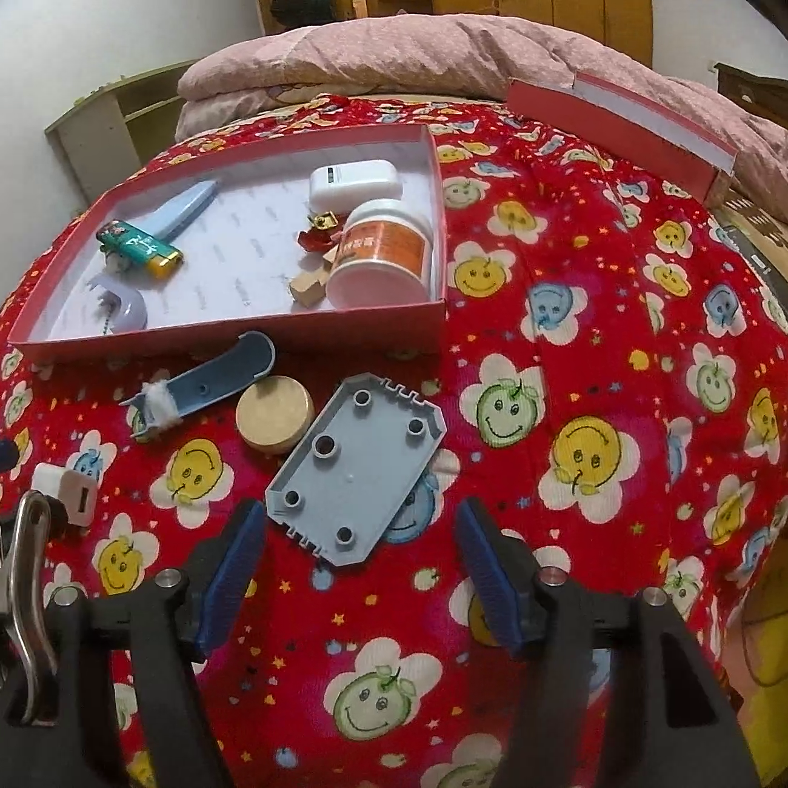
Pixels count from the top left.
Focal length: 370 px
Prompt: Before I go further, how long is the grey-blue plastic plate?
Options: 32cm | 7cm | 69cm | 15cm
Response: 7cm

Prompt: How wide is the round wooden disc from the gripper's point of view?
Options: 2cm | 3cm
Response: 3cm

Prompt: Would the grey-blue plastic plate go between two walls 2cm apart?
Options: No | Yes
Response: No

